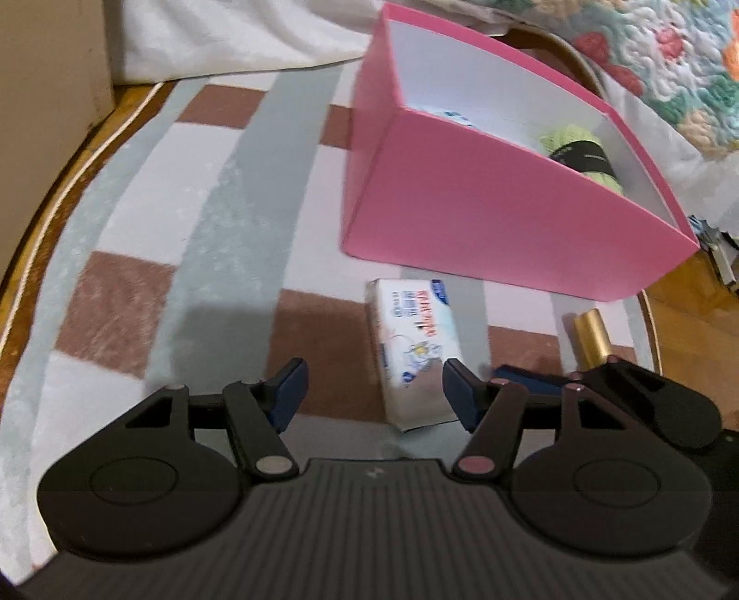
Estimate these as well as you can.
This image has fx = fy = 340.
Question: Looking at this photo, is the pink box at pixel (485, 207) farther from the camera than the checked cloth at pixel (208, 221)?
Answer: No

Question: what is distance of the small tissue pack at pixel (415, 341) to the camera
Give it in cm. Number only.
Answer: 17.4

Question: I'd like the distance from the camera to the little gold tube at pixel (590, 334). Give it in cm. Number only.
Answer: 21.7

Question: Give me the range from the camera to the spot at pixel (159, 33). Give it in cm. Number only.
Answer: 21.1

Question: what depth is the spot at pixel (386, 321) at
Give it in cm. Number only.
Answer: 17.6

Question: Where along the depth axis is the spot at pixel (645, 193), counting from the camera in cm? Number only.
Answer: 25.1

Question: camera to the spot at pixel (228, 11) distance pls
Give it in cm. Number only.
Answer: 22.9

Question: Does the spot at pixel (430, 318) fall at a range of less than 8 cm from the camera?
Answer: No

